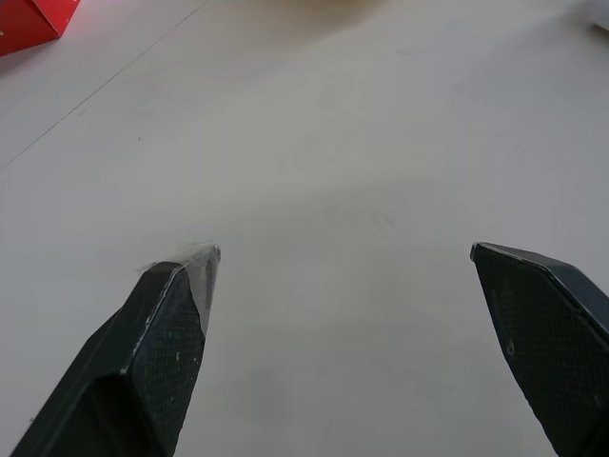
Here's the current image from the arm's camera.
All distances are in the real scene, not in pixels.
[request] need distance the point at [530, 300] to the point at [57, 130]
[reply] Approximately 30.5 cm.
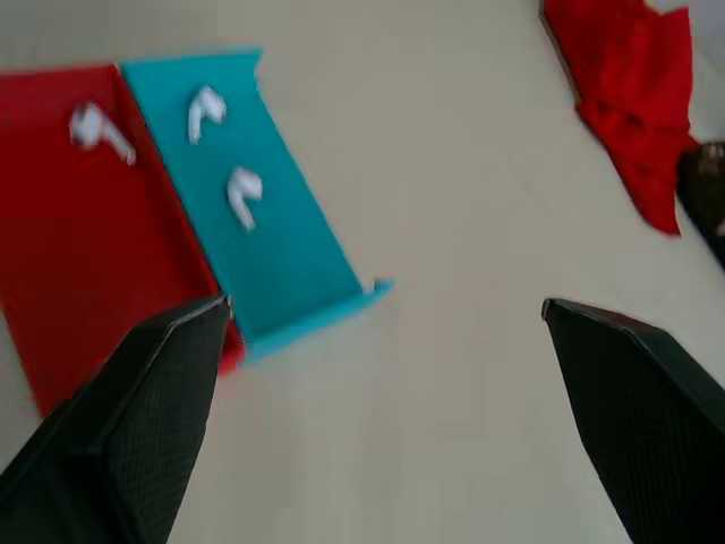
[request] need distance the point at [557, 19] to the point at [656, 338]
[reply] Approximately 47.8 cm.
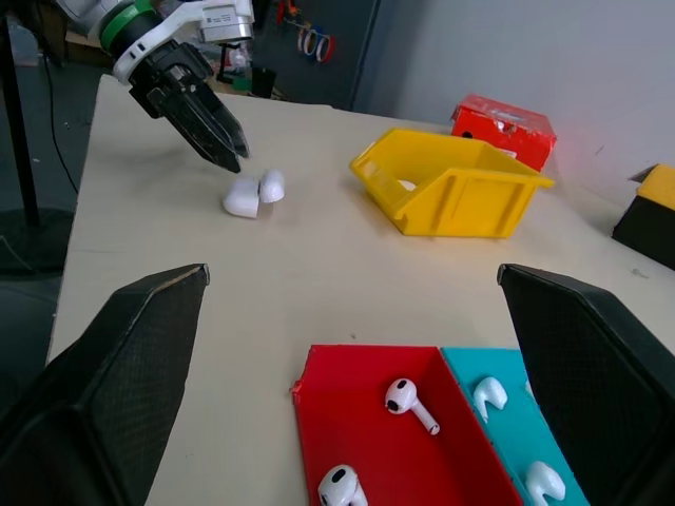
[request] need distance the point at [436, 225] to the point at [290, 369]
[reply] Approximately 24.8 cm.
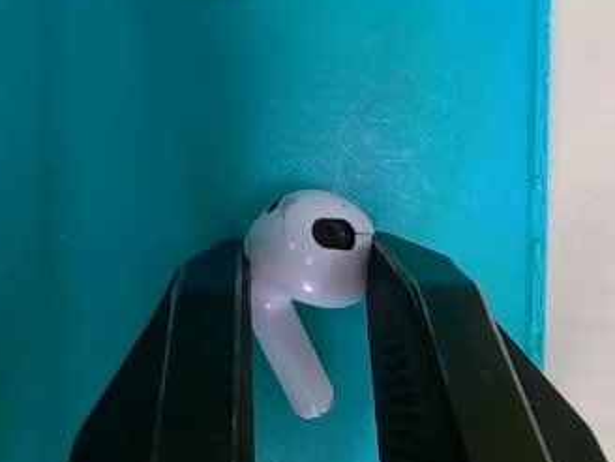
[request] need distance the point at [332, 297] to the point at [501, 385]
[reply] Approximately 3.2 cm.
